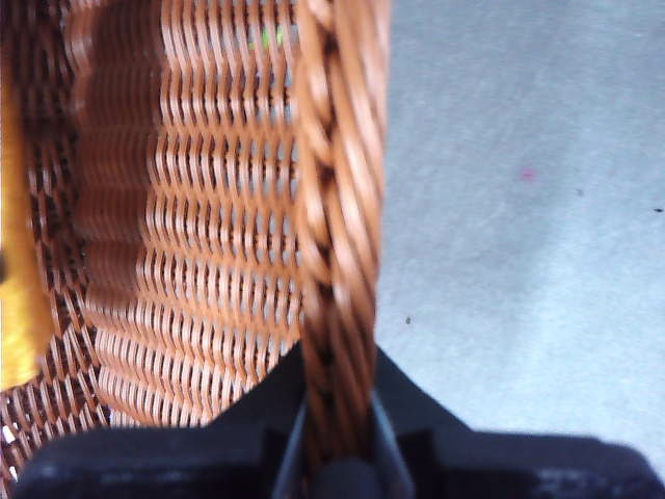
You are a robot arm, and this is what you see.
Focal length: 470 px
Input: Between the spot at pixel (x=64, y=128) and the spot at pixel (x=320, y=248), how far is it? Use cm. No need to be exact. Say it as you would aloud.
Output: nineteen centimetres
Input: Between the spot at pixel (x=311, y=169) and the spot at pixel (x=377, y=365), how far is it? Use cm. No need to be exact. Say it as you would aloud.
Output: five centimetres
Input: Between the spot at pixel (x=197, y=217) and the spot at pixel (x=397, y=168), how far is it? Use cm. No need to be exact. Say it as you would aloud.
Output: nineteen centimetres
Input: Which object, the spot at pixel (x=377, y=365) or the spot at pixel (x=378, y=40), has more distance to the camera?
Output: the spot at pixel (x=377, y=365)
Input: I'd like the distance from the camera to the spot at pixel (x=311, y=169). Use cm. No need to be exact. Say it as you would aloud.
Output: nine centimetres
Input: Please verify whether the lens is less than 40 centimetres from the spot at pixel (x=64, y=128).
Output: yes
Input: what is distance of the spot at pixel (x=320, y=248) to the camera
Use cm. No need to be exact. Say it as you would aloud.
Output: nine centimetres
Input: What's the depth of the spot at pixel (x=397, y=168) in this frame? Use cm. No need to be exact. Say it as you would aloud.
Output: thirty-four centimetres
